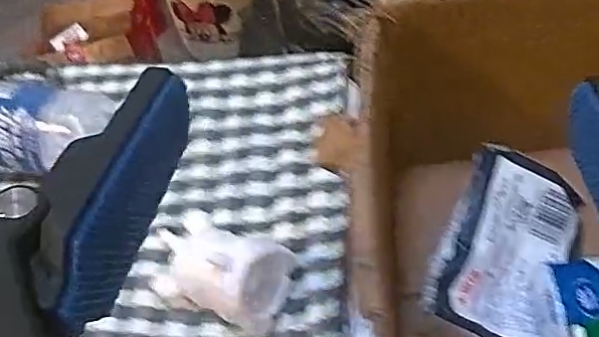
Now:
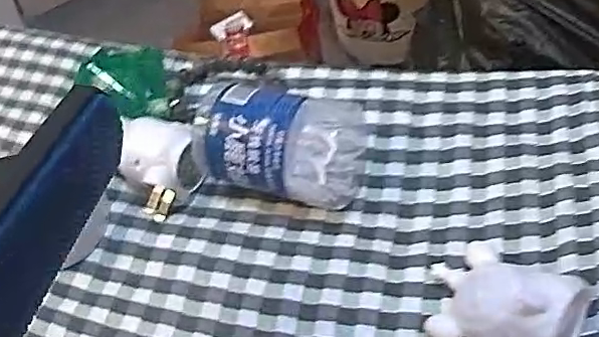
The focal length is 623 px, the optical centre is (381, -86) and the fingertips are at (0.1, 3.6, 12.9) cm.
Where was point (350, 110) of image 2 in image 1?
[99, 100]
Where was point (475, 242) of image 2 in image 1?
[200, 213]
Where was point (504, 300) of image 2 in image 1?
[200, 261]
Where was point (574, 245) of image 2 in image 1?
[290, 215]
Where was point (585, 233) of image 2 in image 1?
[301, 204]
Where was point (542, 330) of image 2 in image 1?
[230, 288]
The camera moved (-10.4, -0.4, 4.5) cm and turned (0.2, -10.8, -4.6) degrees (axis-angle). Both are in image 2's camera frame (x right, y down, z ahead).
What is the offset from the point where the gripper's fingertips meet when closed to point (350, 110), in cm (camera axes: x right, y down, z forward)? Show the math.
Same point in image 1: (99, 100)
Lens distortion: too large to triangulate
Depth by eye ≈ 33.5 cm
Right of the camera ≈ -1.7 cm
Down from the camera ≈ 10.9 cm
Offset = (right, down, depth) - fingertips = (-1.7, 10.9, 33.5) - (0.1, 3.6, 12.9) = (-1.8, 7.3, 20.6) cm
Is that point where the fingertips would close? no
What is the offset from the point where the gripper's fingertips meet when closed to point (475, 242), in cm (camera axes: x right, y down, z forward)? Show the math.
Same point in image 1: (200, 213)
Lens distortion: too large to triangulate
Depth by eye ≈ 27.5 cm
Right of the camera ≈ 4.7 cm
Down from the camera ≈ 16.2 cm
Offset = (right, down, depth) - fingertips = (4.7, 16.2, 27.5) - (0.1, 3.6, 12.9) = (4.6, 12.6, 14.6) cm
Is that point where the fingertips would close? no
